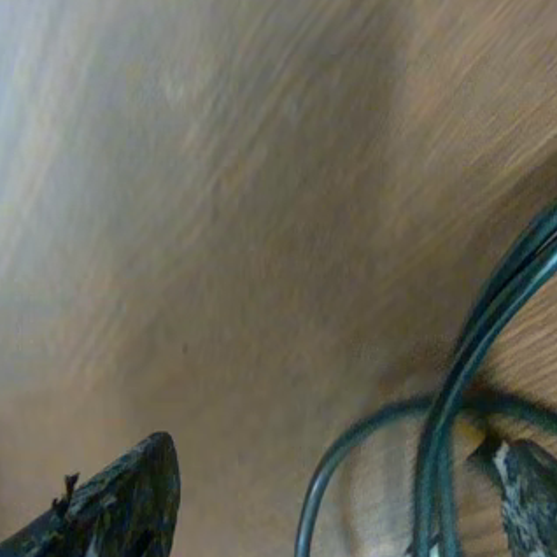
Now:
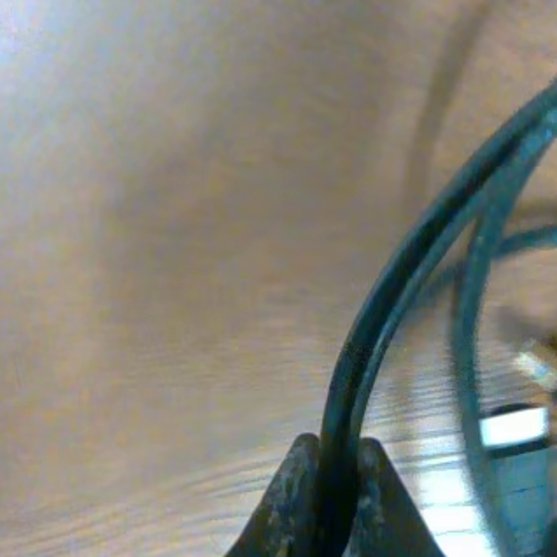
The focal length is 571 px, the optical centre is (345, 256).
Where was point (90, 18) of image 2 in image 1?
[60, 230]
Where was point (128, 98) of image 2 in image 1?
[98, 294]
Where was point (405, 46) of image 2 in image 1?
[286, 253]
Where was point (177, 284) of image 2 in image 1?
hidden
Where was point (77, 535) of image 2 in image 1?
out of view
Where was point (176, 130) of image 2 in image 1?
[137, 319]
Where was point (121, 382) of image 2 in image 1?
hidden
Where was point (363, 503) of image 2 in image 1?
on the gripper
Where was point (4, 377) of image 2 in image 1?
hidden
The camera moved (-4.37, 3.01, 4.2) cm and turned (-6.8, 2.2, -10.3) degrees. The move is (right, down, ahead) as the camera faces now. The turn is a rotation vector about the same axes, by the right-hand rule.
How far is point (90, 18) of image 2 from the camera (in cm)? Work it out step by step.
Match in image 1: (60, 230)
Lens distortion: small
Without the rotation = (60, 230) rotated by (6.8, -2.2, 10.3) degrees = (43, 106)
Parallax in y = 106 − 18 = 88 px
Pixels from centre = 106 − 256 = -150 px
Depth = (focal length × move down − pixels from centre × move ahead) ÷ parallax = (571 × 3.01 − (-150) × 4.2) ÷ 88 = (1718.71 − (-630)) ÷ 88 = 2348.71 ÷ 88 = 26.7 cm
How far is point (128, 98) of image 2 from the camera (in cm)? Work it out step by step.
Match in image 1: (98, 294)
Lens distortion: small
Without the rotation = (98, 294) rotated by (6.8, -2.2, 10.3) degrees = (74, 179)
Parallax in y = 179 − 98 = 81 px
Pixels from centre = 179 − 256 = -77 px
Depth = (focal length × move down − pixels from centre × move ahead) ÷ parallax = (571 × 3.01 − (-77) × 4.2) ÷ 81 = (1718.71 − (-323.4)) ÷ 81 = 2042.11 ÷ 81 = 25.2 cm
